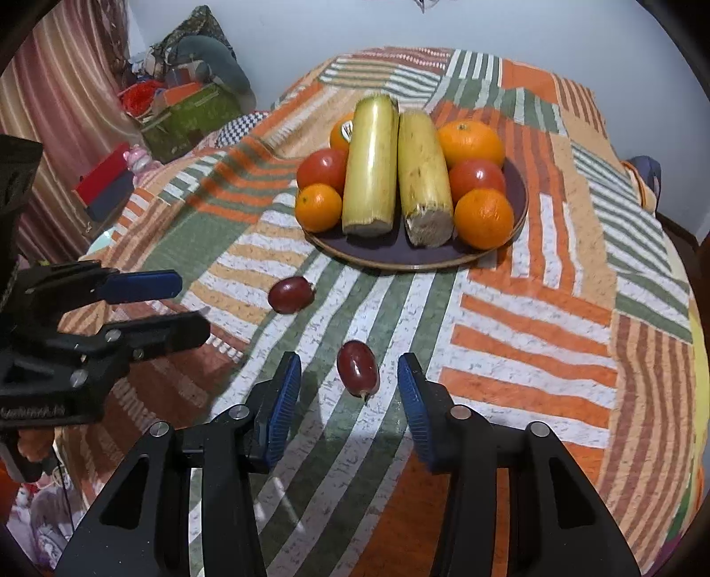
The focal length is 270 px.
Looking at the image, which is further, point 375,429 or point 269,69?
point 269,69

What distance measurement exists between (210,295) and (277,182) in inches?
5.68

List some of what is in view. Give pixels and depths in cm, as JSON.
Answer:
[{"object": "plate", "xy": [518, 222], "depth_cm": 15.5}, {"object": "striped bedspread", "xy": [533, 311], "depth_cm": 13.6}]

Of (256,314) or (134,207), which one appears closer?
(256,314)

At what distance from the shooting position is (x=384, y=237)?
0.612 feet

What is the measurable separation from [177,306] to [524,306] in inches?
9.75

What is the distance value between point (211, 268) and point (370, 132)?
16.4cm

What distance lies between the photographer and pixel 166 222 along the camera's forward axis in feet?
0.817

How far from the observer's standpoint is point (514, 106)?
0.914ft

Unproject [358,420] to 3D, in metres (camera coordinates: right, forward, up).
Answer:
(0.006, 0.123, -0.061)

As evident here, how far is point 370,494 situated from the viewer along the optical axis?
3.84 inches

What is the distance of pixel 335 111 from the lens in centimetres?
34.0

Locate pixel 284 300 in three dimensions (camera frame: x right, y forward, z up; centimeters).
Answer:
(-3.7, 16.1, -0.3)

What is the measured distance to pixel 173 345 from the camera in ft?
0.345

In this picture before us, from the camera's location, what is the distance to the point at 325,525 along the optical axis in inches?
3.40

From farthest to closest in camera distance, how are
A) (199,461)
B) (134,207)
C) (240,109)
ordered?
(240,109) → (134,207) → (199,461)

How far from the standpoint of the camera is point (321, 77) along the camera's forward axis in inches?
14.32

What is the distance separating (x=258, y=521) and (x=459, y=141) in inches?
10.73
